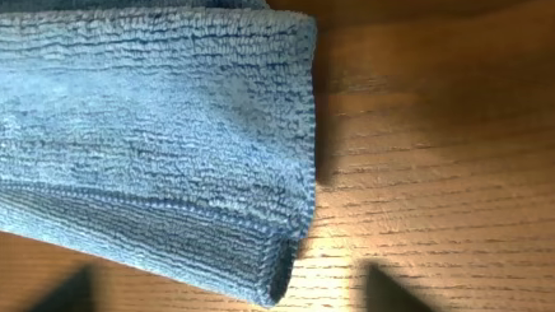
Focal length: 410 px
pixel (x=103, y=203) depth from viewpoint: 0.162 meters
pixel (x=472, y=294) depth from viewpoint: 0.138 meters
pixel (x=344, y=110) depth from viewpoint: 0.136 meters
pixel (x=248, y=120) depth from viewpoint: 0.129 meters
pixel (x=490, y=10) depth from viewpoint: 0.117 meters
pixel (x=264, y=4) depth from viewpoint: 0.133 meters
